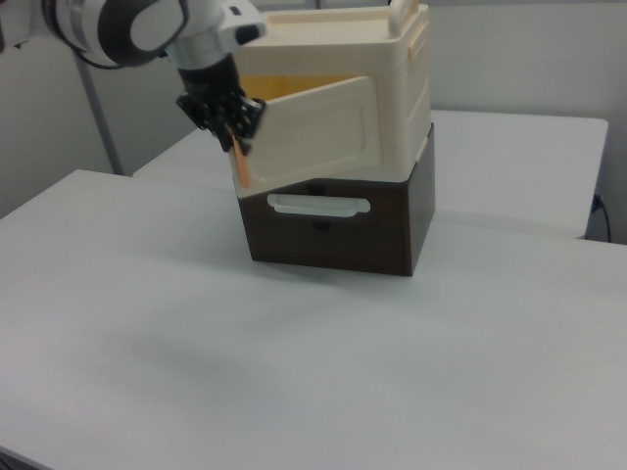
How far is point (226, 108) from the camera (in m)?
0.827
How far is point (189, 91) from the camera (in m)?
0.797
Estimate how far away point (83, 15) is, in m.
0.621
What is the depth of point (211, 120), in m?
0.858
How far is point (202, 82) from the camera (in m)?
0.771
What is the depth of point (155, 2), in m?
0.623
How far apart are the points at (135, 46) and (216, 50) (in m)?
0.129
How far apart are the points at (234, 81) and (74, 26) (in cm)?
22.0
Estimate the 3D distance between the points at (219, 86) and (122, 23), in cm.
18.6
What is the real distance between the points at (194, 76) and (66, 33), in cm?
16.3
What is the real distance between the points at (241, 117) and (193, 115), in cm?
7.2
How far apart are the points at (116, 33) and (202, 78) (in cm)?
16.1
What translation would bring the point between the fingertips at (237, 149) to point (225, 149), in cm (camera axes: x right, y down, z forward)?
-1.7, 0.1, -0.7
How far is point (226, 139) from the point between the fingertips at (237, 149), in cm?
2.3
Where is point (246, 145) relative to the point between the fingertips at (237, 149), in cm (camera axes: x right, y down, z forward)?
1.7, -0.2, -2.7
